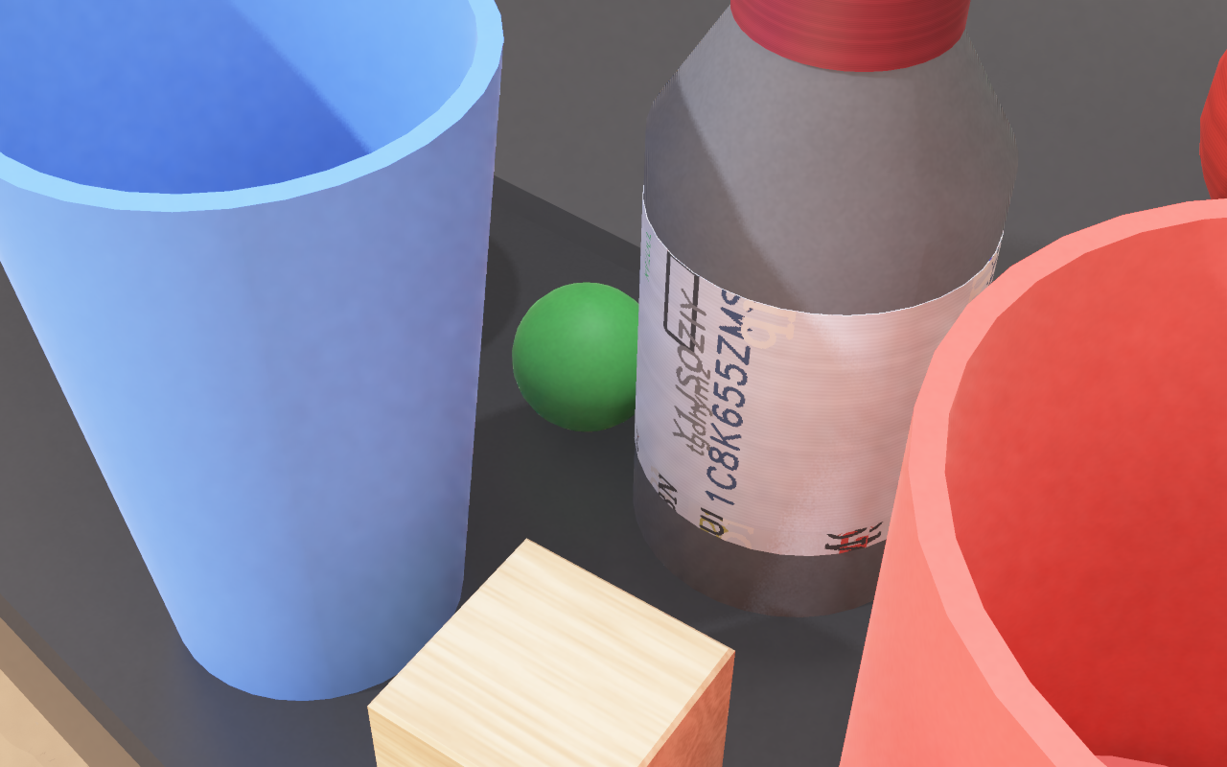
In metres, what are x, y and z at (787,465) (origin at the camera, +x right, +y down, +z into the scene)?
(0.025, 0.012, 0.220)

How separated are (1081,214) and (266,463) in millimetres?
187

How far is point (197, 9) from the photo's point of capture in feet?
0.677

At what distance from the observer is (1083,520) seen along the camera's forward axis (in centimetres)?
18.4

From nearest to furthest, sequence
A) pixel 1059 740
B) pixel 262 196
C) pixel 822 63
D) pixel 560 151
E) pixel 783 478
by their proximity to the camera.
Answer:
pixel 1059 740
pixel 262 196
pixel 822 63
pixel 783 478
pixel 560 151

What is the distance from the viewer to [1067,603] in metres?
0.195

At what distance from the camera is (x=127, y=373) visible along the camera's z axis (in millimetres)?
177

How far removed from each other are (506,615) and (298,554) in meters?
0.028

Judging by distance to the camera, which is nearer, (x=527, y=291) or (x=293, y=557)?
(x=293, y=557)

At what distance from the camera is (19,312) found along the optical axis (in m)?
0.293

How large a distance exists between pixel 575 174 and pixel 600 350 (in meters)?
0.072

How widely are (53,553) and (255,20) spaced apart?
9.7 cm

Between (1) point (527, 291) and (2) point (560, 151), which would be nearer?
(1) point (527, 291)

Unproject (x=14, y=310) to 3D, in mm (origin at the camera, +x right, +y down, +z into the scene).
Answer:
(-114, -14, 293)

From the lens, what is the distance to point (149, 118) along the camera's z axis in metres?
0.211

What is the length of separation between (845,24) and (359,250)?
0.063 metres

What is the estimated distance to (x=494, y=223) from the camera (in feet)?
1.033

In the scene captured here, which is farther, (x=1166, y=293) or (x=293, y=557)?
(x=293, y=557)

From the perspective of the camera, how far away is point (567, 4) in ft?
1.197

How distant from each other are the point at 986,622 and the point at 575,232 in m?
0.201

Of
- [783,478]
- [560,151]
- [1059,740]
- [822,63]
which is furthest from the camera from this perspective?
[560,151]

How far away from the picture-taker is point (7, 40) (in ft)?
0.616

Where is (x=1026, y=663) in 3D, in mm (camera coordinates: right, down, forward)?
(54, 37, 203)
